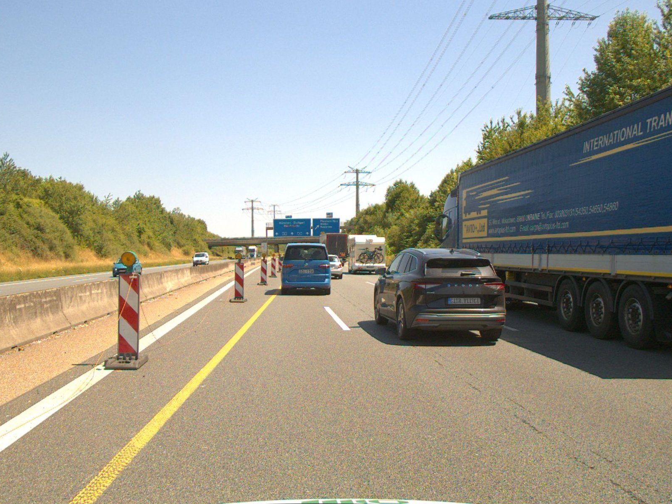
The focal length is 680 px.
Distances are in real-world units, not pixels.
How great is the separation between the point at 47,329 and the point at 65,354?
2609 mm

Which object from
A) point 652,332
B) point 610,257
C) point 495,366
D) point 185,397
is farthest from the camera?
point 610,257

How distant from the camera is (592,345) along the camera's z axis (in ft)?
38.5

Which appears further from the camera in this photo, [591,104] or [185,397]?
[591,104]

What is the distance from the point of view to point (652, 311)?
37.0 ft

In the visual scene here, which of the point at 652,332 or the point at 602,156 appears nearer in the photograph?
the point at 652,332

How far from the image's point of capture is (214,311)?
17839mm

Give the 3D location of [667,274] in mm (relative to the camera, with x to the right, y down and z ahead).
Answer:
(5131, 340, 10639)

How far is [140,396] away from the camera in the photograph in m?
7.15

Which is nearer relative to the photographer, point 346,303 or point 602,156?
point 602,156

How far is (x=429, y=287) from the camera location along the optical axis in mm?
11340

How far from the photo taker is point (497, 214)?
60.4 ft

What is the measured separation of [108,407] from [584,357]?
23.3 ft

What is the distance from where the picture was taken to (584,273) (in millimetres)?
13465

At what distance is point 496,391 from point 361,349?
360cm

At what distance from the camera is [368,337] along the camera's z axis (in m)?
12.5

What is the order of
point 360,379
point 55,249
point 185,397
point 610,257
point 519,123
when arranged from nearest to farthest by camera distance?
point 185,397, point 360,379, point 610,257, point 519,123, point 55,249

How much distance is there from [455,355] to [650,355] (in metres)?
3.06

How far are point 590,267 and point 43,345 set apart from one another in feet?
32.8

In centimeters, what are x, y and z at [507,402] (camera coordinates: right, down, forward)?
(181, 152, 722)

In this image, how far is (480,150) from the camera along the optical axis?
71.3 m

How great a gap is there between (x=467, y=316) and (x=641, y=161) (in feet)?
12.5

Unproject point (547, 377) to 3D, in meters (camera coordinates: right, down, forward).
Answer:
(2.64, 1.50, 8.56)
